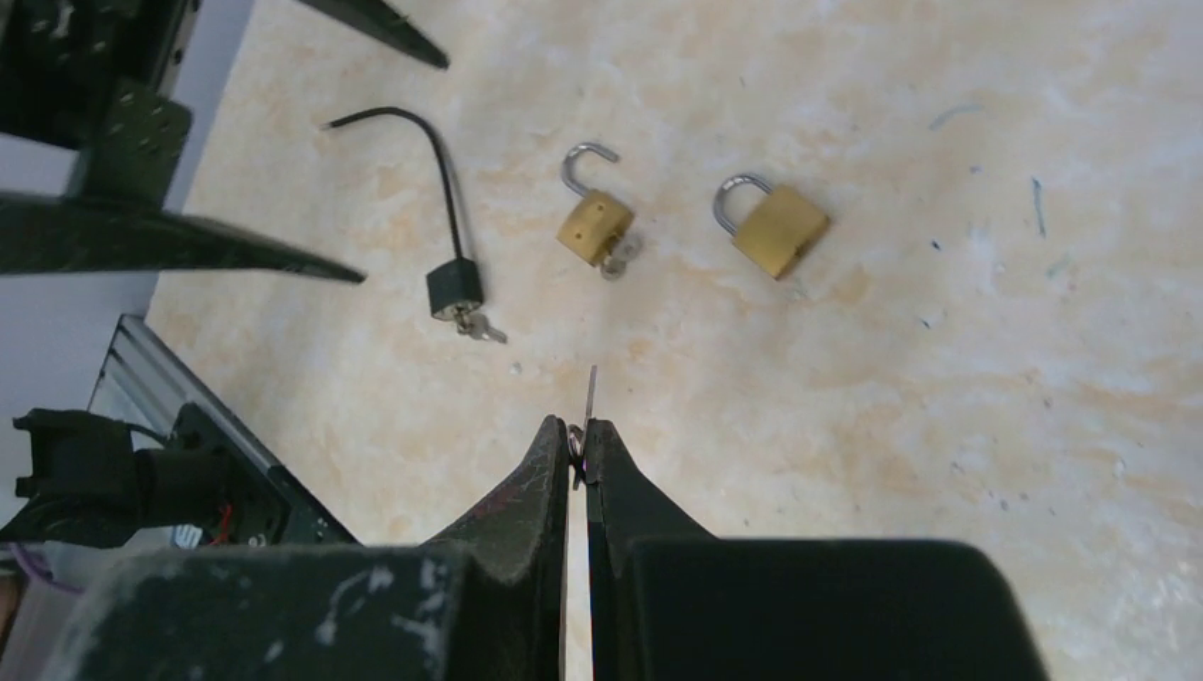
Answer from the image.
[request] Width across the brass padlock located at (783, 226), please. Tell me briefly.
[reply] 1.4 inches wide.
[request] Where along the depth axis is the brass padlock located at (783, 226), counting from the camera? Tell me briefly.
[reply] Close to 11.4 inches.
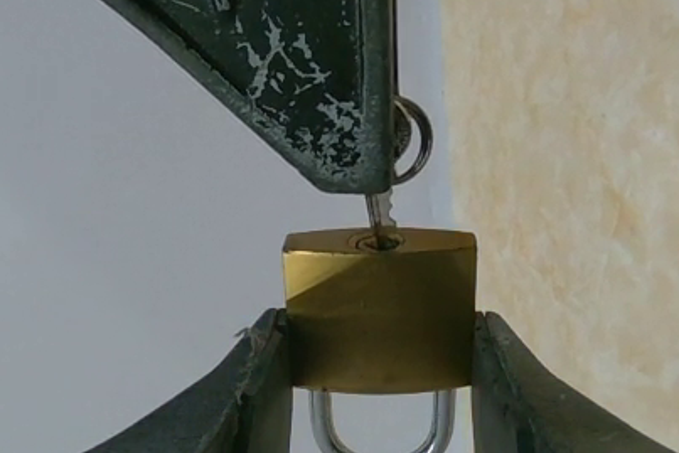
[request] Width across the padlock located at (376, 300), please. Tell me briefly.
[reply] 1.4 inches wide.
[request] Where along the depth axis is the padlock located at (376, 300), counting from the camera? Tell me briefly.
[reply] Close to 5.3 inches.
